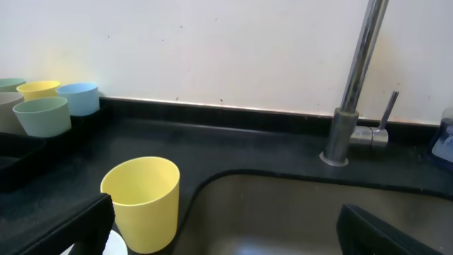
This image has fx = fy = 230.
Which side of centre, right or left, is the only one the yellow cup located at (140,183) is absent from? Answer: right
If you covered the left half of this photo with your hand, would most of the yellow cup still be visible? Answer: no
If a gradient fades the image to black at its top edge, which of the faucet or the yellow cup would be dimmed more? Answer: the faucet
